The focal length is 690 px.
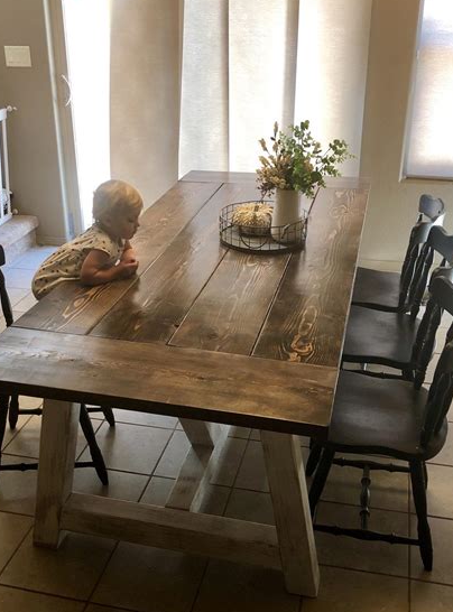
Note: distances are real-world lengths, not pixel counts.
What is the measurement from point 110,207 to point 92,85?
261cm

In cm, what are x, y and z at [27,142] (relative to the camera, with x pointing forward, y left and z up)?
(449, 130, 107)

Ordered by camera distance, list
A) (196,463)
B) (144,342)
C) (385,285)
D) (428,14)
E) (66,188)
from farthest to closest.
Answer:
(66,188) > (428,14) > (385,285) > (196,463) > (144,342)

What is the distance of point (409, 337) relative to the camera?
8.46ft

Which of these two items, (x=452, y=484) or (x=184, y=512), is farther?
(x=452, y=484)

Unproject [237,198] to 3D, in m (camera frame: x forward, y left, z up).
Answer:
(3.05, -0.05, 0.47)

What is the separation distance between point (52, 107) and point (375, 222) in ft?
7.06

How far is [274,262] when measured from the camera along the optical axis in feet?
7.71

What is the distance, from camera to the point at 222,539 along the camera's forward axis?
6.35ft

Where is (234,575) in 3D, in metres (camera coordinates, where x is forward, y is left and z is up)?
(2.04, -0.03, -0.80)

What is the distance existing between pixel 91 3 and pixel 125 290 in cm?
277

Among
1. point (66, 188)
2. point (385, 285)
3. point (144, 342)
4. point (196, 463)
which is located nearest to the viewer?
point (144, 342)

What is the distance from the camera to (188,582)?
2.01m

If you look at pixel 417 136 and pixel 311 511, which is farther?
pixel 417 136

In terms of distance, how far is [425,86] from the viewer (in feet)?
12.6

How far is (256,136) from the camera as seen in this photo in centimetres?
404

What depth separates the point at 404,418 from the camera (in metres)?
2.05

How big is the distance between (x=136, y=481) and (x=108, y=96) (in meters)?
2.79

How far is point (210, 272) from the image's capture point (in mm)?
2251

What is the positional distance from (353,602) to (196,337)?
89 centimetres

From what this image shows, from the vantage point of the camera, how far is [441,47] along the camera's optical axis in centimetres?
374

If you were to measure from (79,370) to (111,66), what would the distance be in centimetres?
301

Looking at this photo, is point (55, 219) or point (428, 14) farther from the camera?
point (55, 219)
